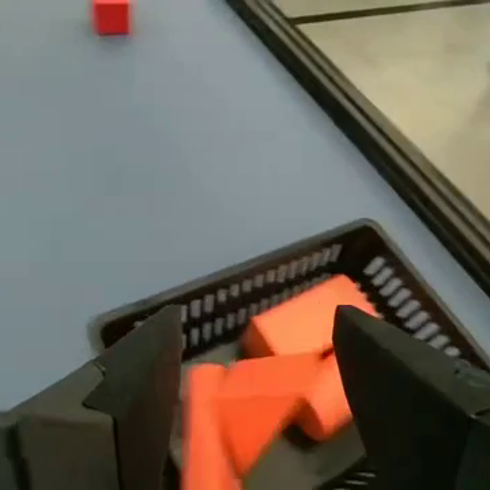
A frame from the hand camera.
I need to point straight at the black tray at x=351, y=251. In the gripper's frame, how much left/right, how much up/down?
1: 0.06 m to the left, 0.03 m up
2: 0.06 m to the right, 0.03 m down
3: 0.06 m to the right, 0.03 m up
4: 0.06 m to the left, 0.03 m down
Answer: 2
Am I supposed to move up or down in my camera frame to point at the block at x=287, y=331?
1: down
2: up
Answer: 1
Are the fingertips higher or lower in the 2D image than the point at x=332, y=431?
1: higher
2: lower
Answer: 1
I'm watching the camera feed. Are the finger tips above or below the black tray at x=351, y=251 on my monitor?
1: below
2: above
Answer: 1
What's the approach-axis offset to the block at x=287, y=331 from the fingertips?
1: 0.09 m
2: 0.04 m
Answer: 1
